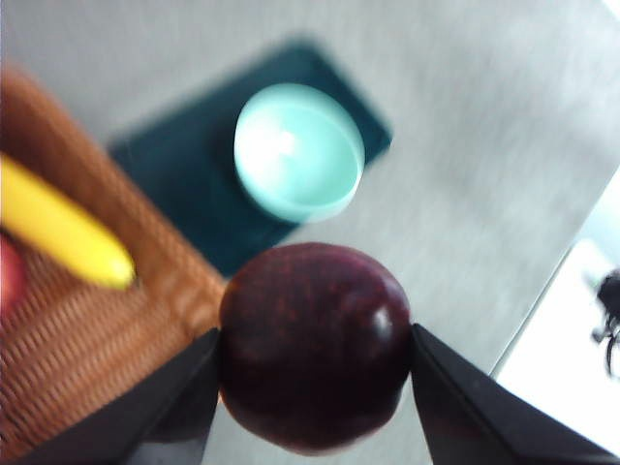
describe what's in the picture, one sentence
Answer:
A gripper holds a shiny dark purple round object above a grey surface, with a small mint-coloured bowl on a dark teal mat and a brown basket holding a yellow item and a red one.
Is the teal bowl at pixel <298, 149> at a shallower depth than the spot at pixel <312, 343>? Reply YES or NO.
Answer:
NO
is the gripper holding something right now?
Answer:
yes, it is
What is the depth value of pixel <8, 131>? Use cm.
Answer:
34.3 centimeters
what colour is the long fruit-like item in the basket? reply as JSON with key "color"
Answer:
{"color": "yellow"}
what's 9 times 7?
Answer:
63
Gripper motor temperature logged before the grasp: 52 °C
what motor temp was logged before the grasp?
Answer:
The logged motor temperature was 52 °C.
